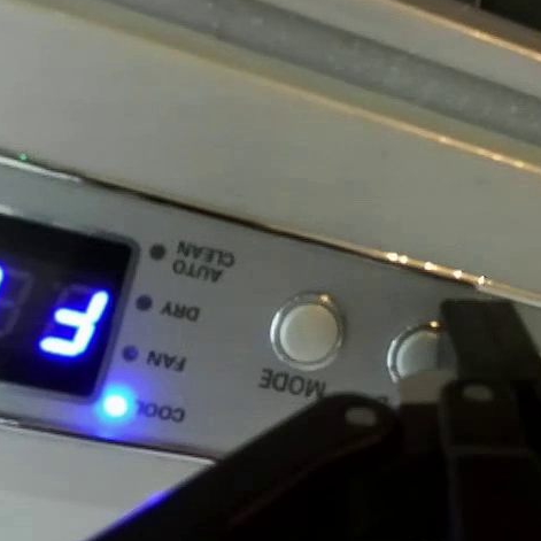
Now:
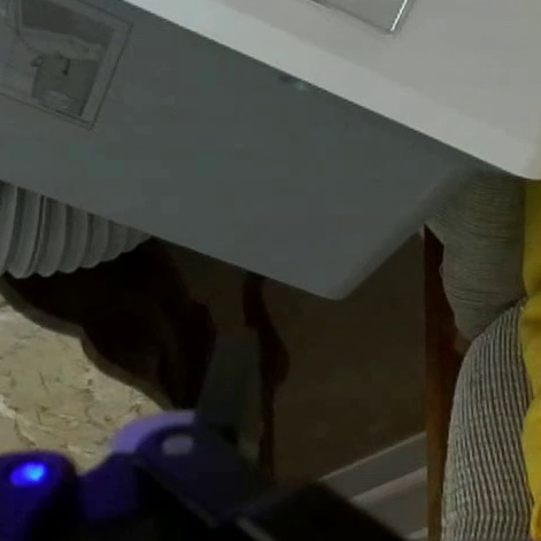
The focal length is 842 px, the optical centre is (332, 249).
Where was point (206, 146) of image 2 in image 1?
out of view
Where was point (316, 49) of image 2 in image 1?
out of view
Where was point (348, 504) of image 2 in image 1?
on the gripper
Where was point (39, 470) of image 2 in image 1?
on the gripper
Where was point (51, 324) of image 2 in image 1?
out of view
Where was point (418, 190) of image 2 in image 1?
out of view
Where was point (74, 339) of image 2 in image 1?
out of view
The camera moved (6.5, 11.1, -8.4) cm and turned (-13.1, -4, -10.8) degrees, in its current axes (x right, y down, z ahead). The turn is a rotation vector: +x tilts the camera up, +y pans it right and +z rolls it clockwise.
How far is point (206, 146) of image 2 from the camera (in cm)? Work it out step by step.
Same point in image 1: out of view, so can't triangulate
Depth ≈ 34.8 cm
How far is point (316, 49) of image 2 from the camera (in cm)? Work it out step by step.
Same point in image 1: out of view, so can't triangulate
Depth ≈ 29.1 cm
